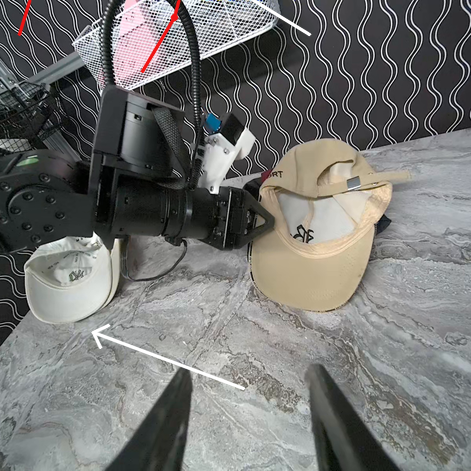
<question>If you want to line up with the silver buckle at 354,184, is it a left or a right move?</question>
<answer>right</answer>
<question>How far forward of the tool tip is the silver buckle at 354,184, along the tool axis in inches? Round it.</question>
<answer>14</answer>
